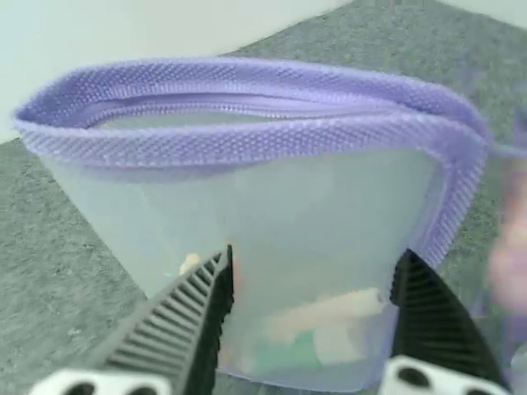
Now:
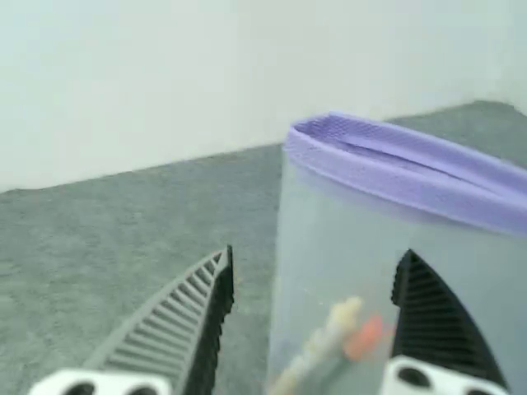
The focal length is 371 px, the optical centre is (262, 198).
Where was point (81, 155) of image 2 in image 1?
out of view
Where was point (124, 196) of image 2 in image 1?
[22, 163]
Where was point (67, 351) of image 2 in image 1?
[0, 334]
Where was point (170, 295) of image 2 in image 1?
on the gripper
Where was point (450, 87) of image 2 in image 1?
out of view
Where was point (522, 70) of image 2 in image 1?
out of view
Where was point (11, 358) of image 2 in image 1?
out of view
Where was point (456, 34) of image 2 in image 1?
out of view
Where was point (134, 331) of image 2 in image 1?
on the gripper
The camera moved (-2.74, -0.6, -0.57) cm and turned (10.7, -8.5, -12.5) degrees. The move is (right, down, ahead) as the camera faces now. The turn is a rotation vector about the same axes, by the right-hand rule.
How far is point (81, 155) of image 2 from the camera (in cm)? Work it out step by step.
Same point in image 1: out of view, so can't triangulate
Depth by eye ≈ 47.5 cm
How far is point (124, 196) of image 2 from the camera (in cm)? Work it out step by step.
Same point in image 1: (22, 163)
Lens distortion: small
With the camera's turn undone = (22, 163) rotated by (-10.7, 8.5, 12.5) degrees = (100, 191)
Parallax in x = 100 - 124 = -24 px
Pixels from centre = 100 - 262 = -162 px
Depth = (focal length * move right - pixels from centre * move ahead) / parallax = (371 * (-2.74) - (-162) * (-0.57)) / (-24) = (-1016.54 - 92.34) / (-24) = -1108.88 / (-24) = 46.2 cm
